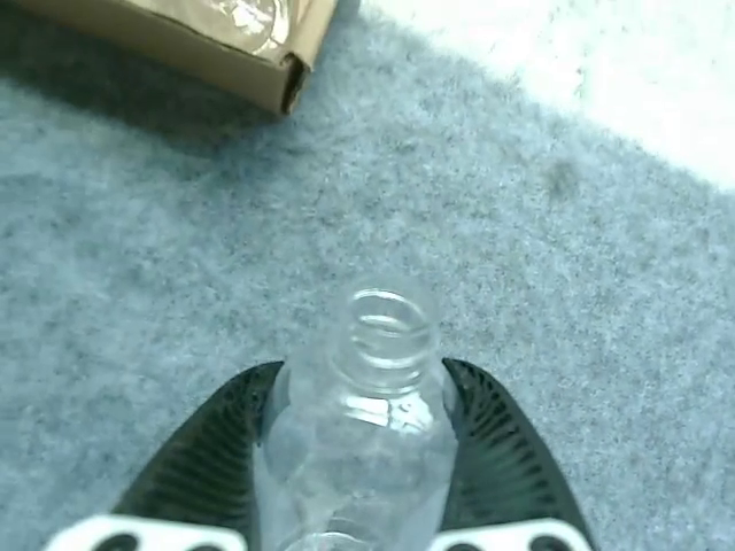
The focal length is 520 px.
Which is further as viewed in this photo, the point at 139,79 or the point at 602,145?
the point at 602,145

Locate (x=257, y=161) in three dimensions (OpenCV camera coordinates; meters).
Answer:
(-0.039, -0.036, 0.163)

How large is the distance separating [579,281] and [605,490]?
0.08m

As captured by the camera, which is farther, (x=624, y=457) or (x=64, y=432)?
(x=624, y=457)

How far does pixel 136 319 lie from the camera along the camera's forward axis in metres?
0.15

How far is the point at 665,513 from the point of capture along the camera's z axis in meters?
0.20

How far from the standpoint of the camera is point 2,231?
0.14 metres

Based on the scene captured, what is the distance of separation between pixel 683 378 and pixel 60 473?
8.41 inches

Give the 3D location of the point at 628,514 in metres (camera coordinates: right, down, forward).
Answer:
(0.091, 0.088, 0.191)

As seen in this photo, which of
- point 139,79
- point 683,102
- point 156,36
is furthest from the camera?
point 683,102

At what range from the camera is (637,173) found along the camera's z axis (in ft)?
0.65

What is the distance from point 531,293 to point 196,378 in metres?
0.12

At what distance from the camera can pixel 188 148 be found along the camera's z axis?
6.23 inches

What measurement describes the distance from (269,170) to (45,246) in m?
0.07

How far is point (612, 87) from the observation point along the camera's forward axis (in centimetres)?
19.7

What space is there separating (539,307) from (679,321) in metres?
0.06

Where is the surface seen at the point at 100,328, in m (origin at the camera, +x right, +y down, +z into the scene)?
(-0.081, 0.015, 0.150)

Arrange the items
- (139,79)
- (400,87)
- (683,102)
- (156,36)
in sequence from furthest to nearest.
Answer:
(683,102)
(400,87)
(139,79)
(156,36)

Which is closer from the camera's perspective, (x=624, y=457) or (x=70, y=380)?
(x=70, y=380)

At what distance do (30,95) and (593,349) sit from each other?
7.83 inches

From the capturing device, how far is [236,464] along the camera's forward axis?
89 millimetres

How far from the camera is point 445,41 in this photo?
0.18 m

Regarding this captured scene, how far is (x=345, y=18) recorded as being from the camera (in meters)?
0.17
